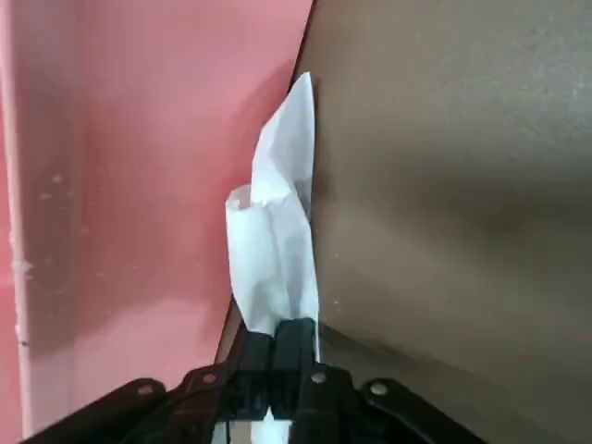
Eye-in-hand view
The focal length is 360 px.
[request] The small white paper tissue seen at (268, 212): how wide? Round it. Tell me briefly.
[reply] For the small white paper tissue seen at (268, 212), the width is 4 centimeters.
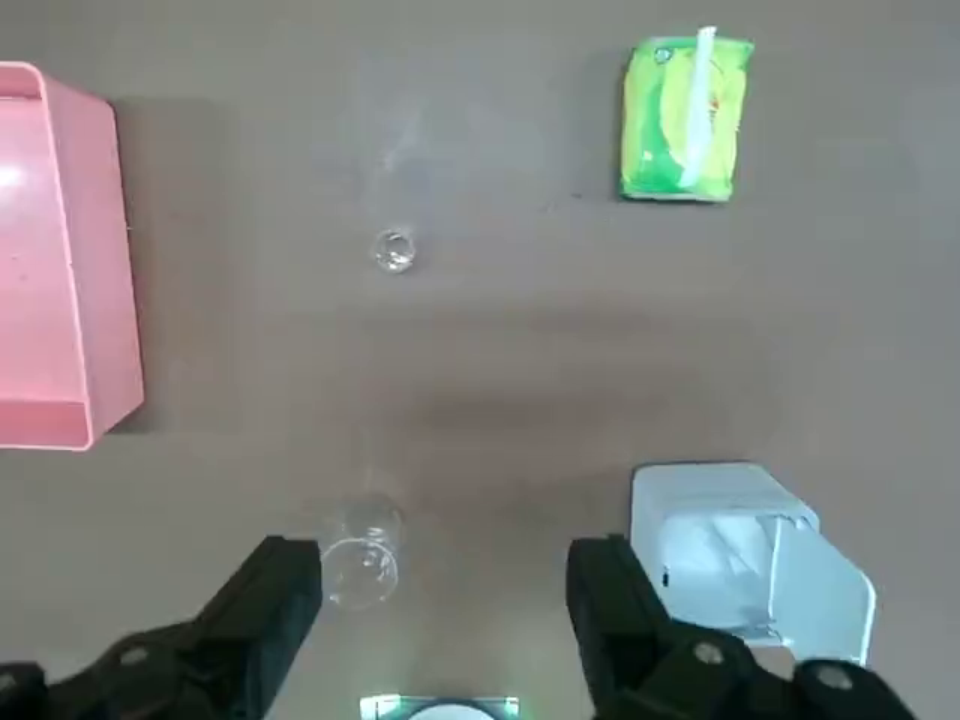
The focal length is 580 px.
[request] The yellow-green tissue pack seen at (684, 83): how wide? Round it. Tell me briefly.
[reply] For the yellow-green tissue pack seen at (684, 83), the width is 10 centimeters.
